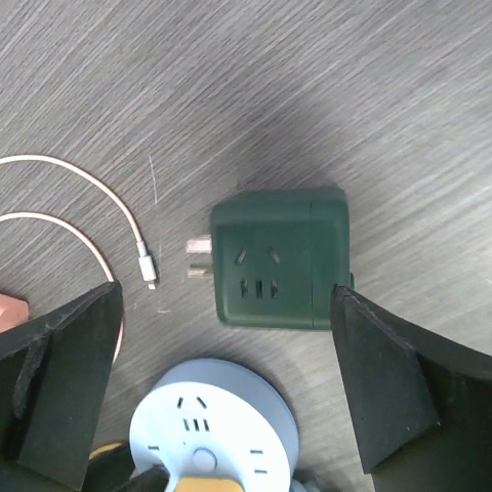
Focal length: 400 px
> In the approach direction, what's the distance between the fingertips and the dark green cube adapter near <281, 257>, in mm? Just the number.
18
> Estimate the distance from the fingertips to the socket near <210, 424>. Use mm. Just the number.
111
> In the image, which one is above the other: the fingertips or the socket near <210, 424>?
the fingertips
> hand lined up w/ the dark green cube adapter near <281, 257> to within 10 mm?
no
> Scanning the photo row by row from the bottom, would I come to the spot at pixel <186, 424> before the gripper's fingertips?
yes
